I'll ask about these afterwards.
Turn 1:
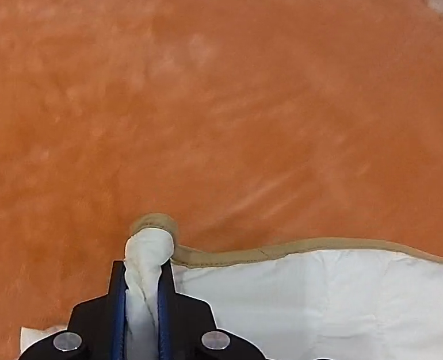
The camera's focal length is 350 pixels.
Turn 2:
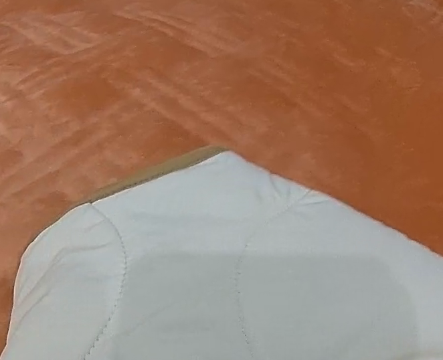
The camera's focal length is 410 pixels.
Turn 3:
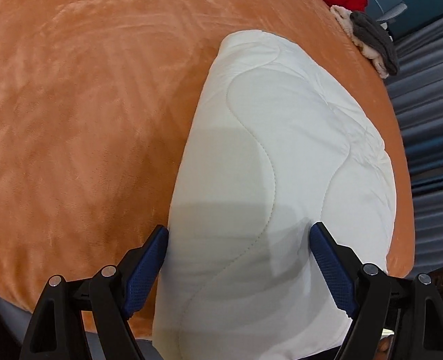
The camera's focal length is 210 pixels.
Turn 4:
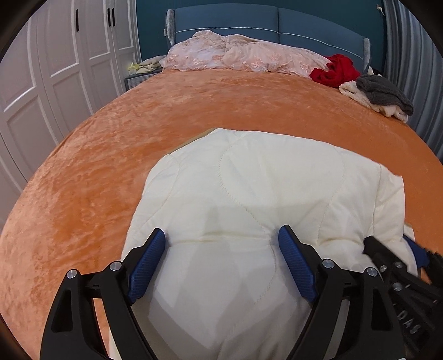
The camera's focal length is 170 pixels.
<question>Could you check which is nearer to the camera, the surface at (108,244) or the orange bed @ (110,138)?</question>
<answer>surface at (108,244)</answer>
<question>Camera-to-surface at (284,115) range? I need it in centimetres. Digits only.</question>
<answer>36.9</answer>
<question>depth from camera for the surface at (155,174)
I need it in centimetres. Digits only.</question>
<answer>15.3</answer>
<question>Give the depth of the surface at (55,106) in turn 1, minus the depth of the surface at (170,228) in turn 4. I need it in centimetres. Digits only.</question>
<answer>12.0</answer>
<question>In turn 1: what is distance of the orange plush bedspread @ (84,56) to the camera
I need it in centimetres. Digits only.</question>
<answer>27.1</answer>
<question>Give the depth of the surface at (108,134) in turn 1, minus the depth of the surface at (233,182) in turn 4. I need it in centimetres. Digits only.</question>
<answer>10.4</answer>
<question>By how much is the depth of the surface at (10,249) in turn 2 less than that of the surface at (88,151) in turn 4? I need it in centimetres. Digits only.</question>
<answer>8.9</answer>
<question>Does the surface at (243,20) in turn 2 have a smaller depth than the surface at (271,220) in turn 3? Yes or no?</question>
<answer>No.</answer>
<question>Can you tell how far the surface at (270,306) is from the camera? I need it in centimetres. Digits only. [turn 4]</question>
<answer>7.6</answer>
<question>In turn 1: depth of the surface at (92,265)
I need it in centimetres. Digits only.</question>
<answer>18.2</answer>
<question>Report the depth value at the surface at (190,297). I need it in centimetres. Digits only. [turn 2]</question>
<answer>12.2</answer>
